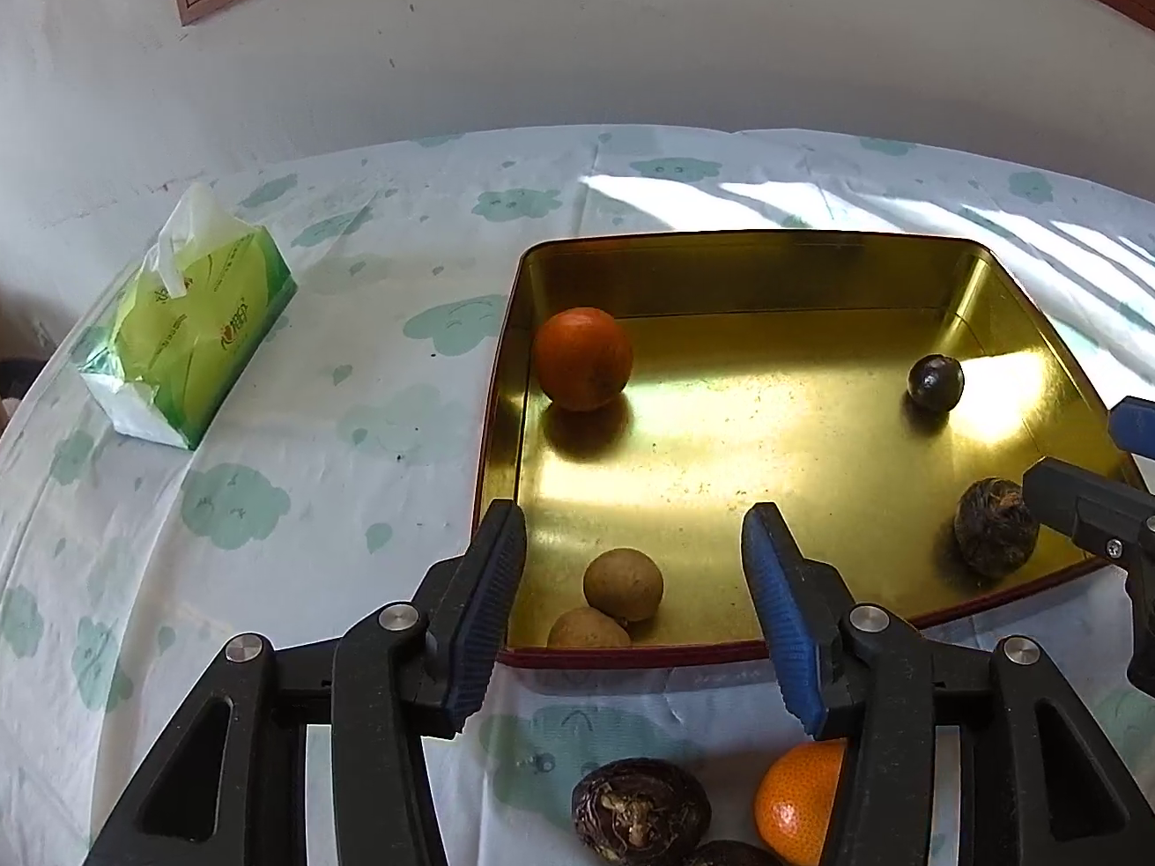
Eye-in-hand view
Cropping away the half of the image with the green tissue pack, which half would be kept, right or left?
right
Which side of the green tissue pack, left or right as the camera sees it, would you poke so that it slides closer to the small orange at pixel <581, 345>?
left
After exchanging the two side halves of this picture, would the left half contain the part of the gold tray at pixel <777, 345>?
yes
